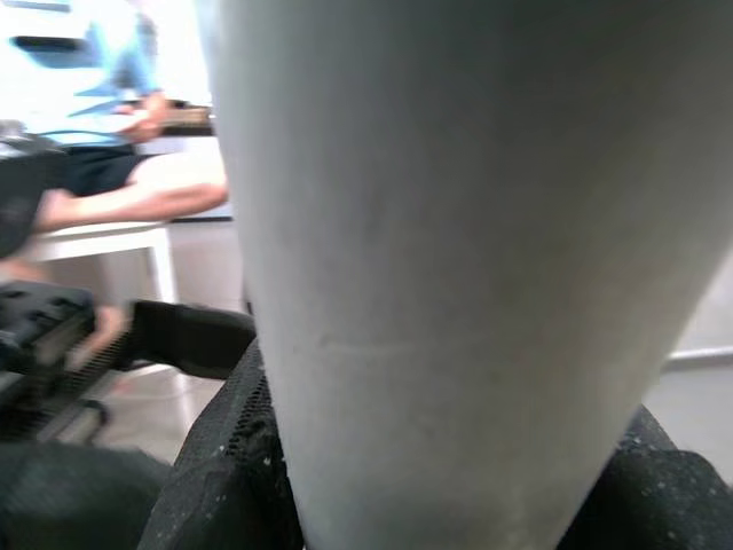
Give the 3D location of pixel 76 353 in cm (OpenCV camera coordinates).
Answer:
(-9.4, 2.7, 14.6)

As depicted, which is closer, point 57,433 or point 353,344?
point 353,344

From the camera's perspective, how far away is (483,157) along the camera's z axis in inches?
1.68

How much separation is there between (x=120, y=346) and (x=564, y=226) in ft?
0.509

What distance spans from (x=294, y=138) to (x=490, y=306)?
27 millimetres

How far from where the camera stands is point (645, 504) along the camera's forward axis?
0.060 meters

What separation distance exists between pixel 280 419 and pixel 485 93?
0.047 metres

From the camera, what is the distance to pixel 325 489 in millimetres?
61

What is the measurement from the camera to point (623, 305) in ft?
0.167

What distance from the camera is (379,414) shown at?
5.8 centimetres

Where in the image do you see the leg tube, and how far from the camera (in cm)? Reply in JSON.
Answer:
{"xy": [458, 229], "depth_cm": 4.6}

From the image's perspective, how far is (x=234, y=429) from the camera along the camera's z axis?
2.53 inches

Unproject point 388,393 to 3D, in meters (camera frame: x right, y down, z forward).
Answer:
(0.002, 0.015, 0.057)

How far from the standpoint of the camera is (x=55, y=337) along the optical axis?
137 mm

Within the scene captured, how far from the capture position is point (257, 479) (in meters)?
0.061

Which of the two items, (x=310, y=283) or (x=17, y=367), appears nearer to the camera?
(x=310, y=283)

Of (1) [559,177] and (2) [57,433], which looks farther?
(2) [57,433]

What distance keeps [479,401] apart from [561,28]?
0.131ft
